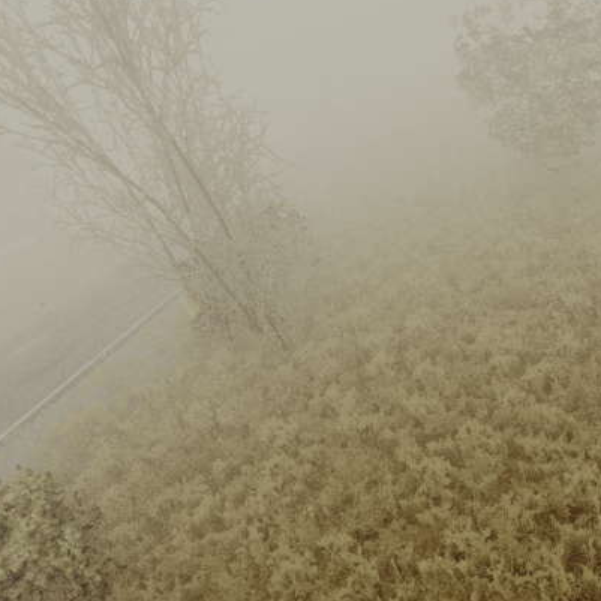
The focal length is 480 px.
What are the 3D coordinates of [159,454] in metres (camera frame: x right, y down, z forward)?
(-2.66, 3.02, 9.85)

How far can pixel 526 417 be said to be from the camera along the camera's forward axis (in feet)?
21.1

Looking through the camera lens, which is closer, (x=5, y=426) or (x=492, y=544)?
(x=492, y=544)

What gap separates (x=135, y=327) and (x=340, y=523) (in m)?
11.2

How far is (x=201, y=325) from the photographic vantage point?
13.0 meters

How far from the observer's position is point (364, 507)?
20.9ft

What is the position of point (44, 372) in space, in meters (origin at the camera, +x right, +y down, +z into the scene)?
(-7.35, 2.12, 15.31)

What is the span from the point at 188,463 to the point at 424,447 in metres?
4.23

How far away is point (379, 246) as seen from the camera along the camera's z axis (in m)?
15.1

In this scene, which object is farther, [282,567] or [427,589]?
[282,567]

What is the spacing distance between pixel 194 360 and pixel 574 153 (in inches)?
471

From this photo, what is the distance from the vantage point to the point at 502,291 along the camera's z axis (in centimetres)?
945

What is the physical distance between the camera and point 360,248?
1544 cm

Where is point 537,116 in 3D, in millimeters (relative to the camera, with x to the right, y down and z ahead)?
(6725, -5209, 12739)

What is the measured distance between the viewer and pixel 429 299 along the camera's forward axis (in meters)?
10.8

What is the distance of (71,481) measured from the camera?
10258 mm

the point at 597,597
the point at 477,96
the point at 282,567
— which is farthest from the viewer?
the point at 477,96

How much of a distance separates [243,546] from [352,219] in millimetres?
12404

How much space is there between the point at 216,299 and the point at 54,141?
476 cm

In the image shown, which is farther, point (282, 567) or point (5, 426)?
point (5, 426)

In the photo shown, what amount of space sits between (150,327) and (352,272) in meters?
6.83

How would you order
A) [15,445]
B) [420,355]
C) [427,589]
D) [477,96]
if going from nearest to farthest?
1. [427,589]
2. [420,355]
3. [15,445]
4. [477,96]
